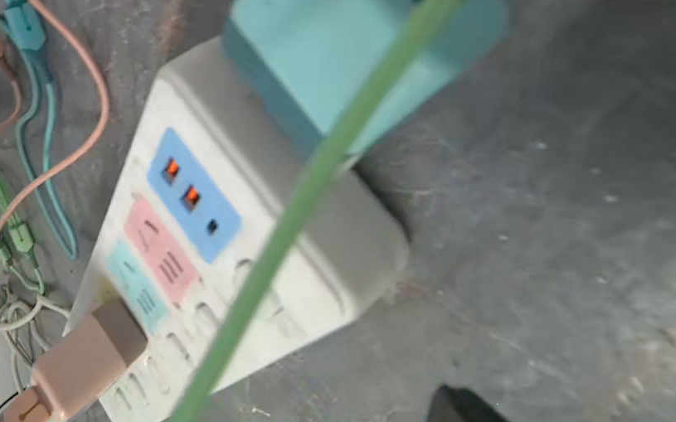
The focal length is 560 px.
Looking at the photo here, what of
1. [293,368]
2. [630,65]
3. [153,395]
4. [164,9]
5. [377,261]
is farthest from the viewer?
[153,395]

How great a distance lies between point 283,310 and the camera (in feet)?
0.527

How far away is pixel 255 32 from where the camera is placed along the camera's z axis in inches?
4.47

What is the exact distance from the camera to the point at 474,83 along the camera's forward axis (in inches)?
5.00

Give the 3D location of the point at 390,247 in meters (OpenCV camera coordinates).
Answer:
(0.011, 0.008, 0.154)

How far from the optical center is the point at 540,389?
0.163 meters

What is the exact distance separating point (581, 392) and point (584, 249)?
3.7cm

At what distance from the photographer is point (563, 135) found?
0.123 metres

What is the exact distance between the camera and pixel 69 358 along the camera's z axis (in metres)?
0.228

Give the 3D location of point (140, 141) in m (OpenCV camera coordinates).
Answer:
(-0.061, -0.019, 0.167)

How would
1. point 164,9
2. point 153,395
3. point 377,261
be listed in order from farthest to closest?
1. point 153,395
2. point 164,9
3. point 377,261

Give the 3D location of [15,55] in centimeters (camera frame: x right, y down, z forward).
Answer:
(-18.4, -8.1, 28.0)

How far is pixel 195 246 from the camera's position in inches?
6.90

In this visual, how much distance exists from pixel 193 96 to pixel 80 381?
0.145 m

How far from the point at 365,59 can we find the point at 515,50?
0.033 metres

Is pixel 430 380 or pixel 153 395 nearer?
pixel 430 380

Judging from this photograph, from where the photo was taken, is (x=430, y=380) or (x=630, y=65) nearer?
(x=630, y=65)

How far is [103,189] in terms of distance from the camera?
0.285 m

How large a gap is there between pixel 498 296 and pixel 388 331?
0.139 feet

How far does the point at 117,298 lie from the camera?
251mm

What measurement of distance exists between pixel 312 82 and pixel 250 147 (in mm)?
37

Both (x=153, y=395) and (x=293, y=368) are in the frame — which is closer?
(x=293, y=368)

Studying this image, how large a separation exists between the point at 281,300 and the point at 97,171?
0.170 m
